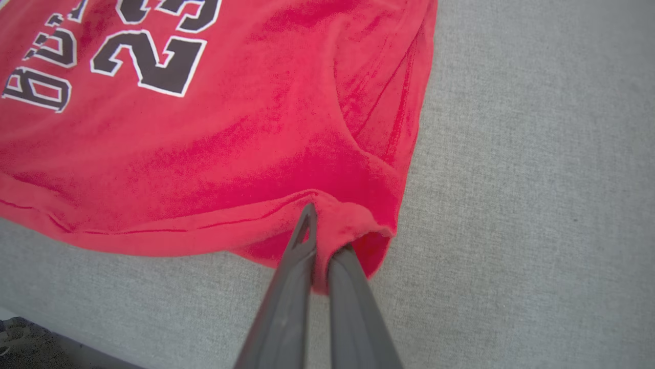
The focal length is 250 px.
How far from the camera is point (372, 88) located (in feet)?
0.524

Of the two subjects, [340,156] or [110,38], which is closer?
[340,156]

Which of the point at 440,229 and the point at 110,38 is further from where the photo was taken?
the point at 110,38

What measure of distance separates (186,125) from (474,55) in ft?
0.646

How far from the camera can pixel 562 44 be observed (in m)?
0.176

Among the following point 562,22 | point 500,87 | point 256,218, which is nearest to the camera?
point 256,218

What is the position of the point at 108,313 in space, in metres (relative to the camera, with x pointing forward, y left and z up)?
(0.142, 0.131, -0.066)

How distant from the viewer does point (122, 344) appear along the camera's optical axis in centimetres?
13.9

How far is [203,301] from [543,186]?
0.691ft

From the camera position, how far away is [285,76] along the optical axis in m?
0.160

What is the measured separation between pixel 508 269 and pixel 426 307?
0.168ft

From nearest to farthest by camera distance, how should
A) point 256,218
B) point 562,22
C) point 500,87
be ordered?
point 256,218 → point 500,87 → point 562,22

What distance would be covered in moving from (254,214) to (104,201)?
3.85 inches

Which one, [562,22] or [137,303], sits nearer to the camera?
[137,303]

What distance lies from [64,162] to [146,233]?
76 millimetres

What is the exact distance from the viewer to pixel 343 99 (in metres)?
0.156

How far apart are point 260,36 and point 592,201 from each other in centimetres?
23.2

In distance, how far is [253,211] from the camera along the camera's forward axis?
13.6 centimetres

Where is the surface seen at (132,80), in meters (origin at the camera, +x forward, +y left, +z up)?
(0.162, 0.131, 0.082)

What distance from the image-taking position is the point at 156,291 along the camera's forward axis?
14.3 cm

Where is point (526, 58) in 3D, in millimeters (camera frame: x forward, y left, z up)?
(170, -140, 102)

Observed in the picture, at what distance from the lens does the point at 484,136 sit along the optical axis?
6.04 inches

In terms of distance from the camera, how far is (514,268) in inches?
5.40
